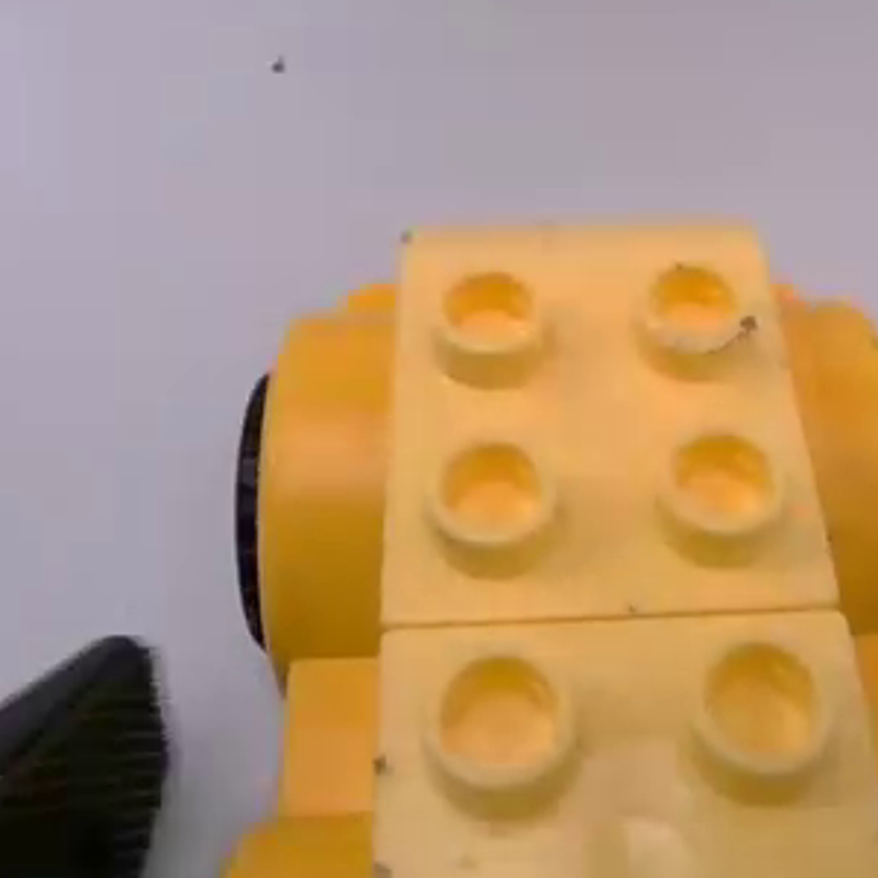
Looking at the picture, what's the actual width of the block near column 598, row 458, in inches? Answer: 1.2 inches
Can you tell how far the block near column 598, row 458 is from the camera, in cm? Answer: 8.2 centimeters
